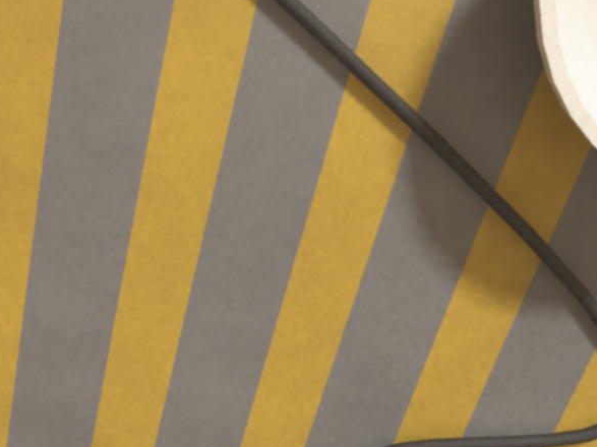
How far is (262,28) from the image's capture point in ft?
0.427

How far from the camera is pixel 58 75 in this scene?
134 millimetres

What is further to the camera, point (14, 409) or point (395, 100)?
point (14, 409)

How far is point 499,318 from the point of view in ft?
0.500

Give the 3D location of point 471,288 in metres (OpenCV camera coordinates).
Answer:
(0.052, 0.019, 0.150)

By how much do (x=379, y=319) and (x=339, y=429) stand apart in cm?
4.2

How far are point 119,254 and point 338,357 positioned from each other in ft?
0.243

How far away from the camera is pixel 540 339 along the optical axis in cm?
15.4

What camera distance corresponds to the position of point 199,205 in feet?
0.472

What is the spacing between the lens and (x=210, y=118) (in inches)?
5.38

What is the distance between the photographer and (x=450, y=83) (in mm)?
133

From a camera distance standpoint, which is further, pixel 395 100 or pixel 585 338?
pixel 585 338

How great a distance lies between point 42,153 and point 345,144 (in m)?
0.085

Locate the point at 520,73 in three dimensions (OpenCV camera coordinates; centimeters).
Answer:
(5.8, -3.9, 13.2)

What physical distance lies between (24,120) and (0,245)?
0.039 meters

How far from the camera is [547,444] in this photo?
0.526 feet

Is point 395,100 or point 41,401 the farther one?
point 41,401

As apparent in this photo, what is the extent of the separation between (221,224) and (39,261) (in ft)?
0.186

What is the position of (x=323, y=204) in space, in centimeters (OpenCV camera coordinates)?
(0.7, -0.5, 14.3)

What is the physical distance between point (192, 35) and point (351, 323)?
0.309 feet

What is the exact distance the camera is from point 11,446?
0.554ft
